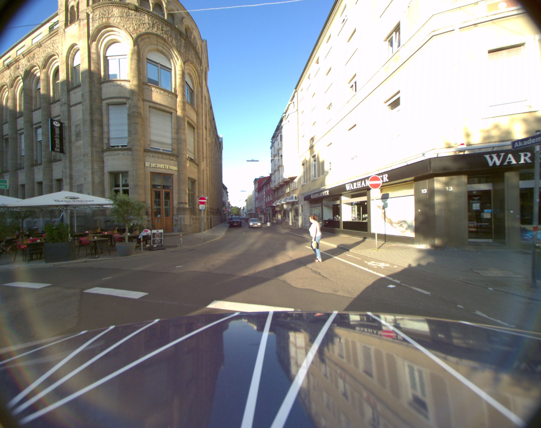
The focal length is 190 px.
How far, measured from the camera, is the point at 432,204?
25.2 ft

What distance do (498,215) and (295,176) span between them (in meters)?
18.9

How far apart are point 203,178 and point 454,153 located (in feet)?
64.6

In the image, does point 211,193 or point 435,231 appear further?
point 211,193

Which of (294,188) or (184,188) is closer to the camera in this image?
(184,188)

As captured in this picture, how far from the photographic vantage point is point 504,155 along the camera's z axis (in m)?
4.17

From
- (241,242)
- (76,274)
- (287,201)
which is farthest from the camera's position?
(287,201)

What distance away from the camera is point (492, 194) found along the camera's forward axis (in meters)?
7.49

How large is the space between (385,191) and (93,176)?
21.2 meters

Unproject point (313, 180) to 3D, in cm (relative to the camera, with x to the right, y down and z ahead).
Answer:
(429, -369, 1951)

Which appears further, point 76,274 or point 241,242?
point 241,242

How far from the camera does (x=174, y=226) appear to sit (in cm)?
1589

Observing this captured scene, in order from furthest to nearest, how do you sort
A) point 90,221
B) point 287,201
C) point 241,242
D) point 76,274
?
point 287,201, point 90,221, point 241,242, point 76,274

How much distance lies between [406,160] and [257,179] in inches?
2293

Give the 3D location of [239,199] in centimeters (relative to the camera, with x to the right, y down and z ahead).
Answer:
(-1172, -595, 6978)

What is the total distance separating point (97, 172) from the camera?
15.1m

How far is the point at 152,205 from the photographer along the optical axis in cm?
1575

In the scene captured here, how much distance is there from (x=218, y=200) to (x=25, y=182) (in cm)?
2556

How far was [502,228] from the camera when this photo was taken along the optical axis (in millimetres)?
7003

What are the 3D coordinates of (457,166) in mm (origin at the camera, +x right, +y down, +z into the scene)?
(6783, -1824, 6929)

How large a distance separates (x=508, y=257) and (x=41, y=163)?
3494 centimetres

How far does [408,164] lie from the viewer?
302 inches

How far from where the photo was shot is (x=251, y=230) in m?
22.9
